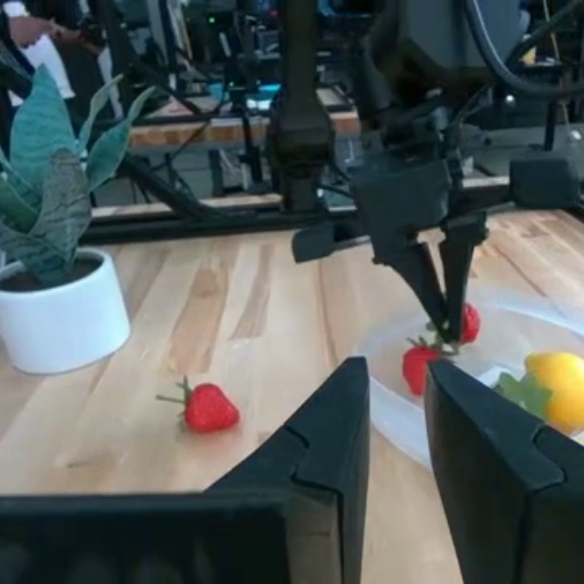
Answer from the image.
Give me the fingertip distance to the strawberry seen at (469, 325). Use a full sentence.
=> The distance separating the strawberry seen at (469, 325) from the fingertips is 27.1 centimetres.
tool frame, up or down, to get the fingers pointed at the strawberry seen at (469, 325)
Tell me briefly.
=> The gripper should go down.
